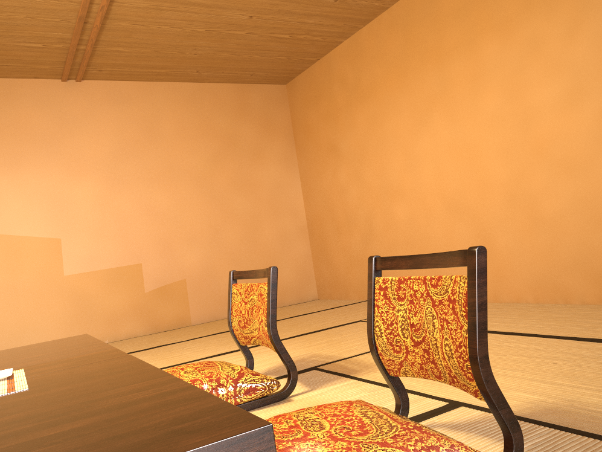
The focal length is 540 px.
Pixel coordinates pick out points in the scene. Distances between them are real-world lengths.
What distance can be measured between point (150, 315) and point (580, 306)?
3.72 metres

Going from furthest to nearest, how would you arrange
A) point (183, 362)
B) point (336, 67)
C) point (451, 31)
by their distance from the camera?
point (336, 67) → point (451, 31) → point (183, 362)

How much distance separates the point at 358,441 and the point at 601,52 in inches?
113

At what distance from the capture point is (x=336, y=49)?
5.28 meters

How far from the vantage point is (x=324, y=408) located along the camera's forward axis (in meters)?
1.44

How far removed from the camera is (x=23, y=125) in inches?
190

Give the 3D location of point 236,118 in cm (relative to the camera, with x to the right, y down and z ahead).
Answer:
(-71, -118, 586)

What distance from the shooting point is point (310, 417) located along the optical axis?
4.51 feet

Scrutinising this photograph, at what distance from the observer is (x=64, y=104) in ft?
16.5

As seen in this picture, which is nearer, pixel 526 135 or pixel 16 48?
pixel 526 135

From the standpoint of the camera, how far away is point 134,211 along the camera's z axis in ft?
17.1

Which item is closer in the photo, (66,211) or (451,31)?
(451,31)

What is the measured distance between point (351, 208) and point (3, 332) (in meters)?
3.34

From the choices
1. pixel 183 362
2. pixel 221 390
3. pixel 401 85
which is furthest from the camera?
pixel 401 85

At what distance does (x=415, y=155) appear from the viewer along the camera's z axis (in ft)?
14.7

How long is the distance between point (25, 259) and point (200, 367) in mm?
3169

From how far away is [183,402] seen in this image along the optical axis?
97 cm

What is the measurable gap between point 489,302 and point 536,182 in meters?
0.96

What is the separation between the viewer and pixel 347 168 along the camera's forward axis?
534 centimetres

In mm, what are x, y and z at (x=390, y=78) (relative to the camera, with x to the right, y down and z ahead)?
(775, -1266, 4635)

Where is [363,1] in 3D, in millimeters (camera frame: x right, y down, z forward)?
(502, -1812, 4358)

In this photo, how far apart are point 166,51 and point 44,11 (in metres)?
1.17
